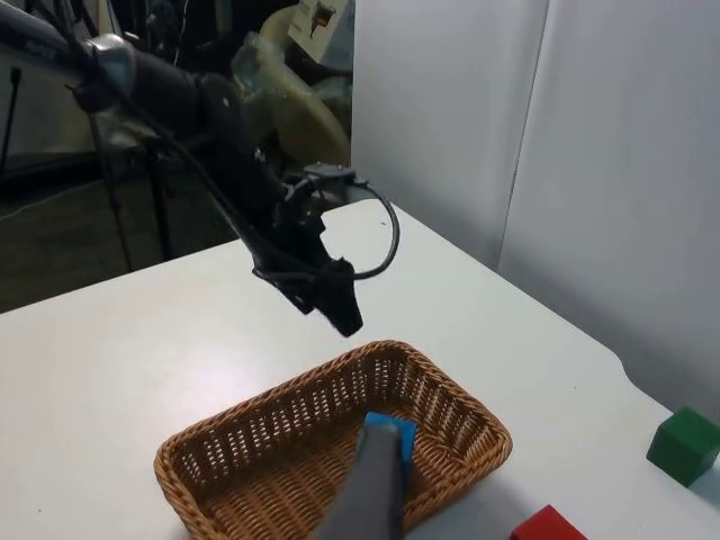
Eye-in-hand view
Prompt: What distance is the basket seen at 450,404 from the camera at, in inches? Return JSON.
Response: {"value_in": 27.9}

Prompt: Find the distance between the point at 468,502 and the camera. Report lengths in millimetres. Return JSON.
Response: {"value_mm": 670}

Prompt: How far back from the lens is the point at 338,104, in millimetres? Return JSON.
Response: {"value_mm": 2091}

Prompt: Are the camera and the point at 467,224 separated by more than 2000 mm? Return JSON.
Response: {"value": false}

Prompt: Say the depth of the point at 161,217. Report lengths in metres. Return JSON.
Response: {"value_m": 1.905}

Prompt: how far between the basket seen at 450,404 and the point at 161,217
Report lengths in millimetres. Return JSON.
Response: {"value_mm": 1395}

